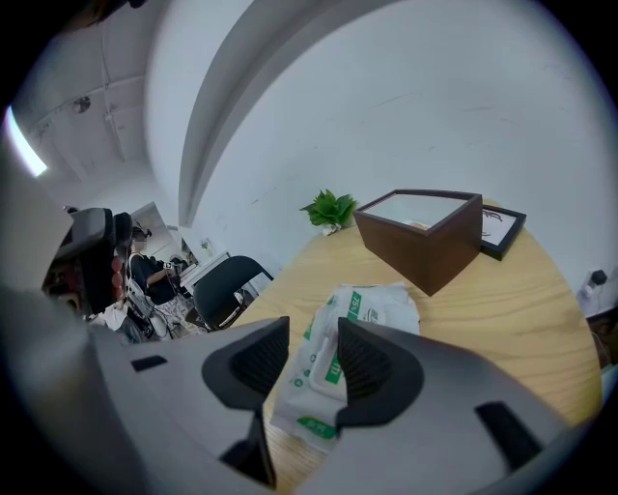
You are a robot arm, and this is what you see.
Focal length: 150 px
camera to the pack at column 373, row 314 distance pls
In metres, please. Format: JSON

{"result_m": 0.150}

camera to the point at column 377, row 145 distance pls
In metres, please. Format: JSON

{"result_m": 0.338}

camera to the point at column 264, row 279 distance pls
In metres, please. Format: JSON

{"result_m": 1.368}

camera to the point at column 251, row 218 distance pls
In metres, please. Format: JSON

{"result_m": 0.891}

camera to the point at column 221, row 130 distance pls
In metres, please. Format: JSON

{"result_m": 0.589}

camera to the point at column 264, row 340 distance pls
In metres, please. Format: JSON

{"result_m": 0.072}

